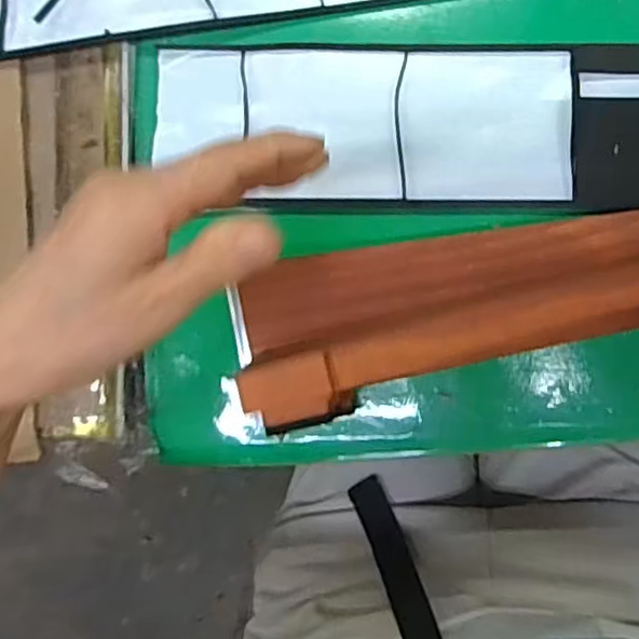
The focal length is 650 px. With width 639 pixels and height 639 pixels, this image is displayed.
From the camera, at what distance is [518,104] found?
353mm

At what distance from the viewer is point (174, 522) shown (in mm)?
1148

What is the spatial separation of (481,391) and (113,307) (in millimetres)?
223

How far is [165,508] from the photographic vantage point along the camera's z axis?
3.761 feet

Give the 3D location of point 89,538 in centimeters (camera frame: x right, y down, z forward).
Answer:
(-36.0, 34.0, 123.2)

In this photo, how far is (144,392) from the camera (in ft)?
1.318

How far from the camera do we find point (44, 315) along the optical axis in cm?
22.4

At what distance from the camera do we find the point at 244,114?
38.4cm

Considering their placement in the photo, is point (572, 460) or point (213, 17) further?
point (572, 460)

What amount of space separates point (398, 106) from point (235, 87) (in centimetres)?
9.8

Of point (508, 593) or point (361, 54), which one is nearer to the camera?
point (361, 54)

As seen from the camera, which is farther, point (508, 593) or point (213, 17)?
point (508, 593)

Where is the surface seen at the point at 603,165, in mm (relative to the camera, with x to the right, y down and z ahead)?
(164, -88, 343)

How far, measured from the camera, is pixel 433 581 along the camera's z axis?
47.7 cm

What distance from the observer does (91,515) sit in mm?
1229

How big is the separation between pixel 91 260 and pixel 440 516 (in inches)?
14.62

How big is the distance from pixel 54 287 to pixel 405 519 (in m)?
0.352

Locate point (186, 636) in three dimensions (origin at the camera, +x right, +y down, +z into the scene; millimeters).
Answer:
(-188, 471, 1157)

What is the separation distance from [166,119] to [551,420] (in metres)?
0.287

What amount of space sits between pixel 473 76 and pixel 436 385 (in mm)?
182

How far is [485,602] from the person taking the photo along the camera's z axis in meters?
0.472
